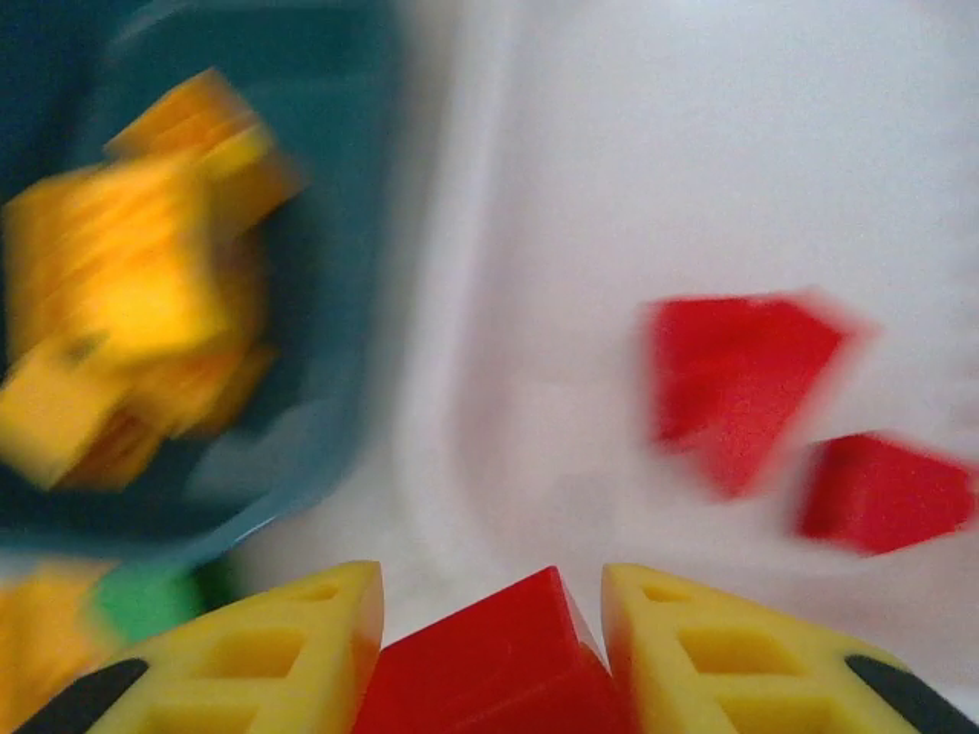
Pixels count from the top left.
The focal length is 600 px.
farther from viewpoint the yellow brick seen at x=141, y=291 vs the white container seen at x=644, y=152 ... the white container
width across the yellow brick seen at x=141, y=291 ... 3.9 cm
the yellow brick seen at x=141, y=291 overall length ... 5.6 cm
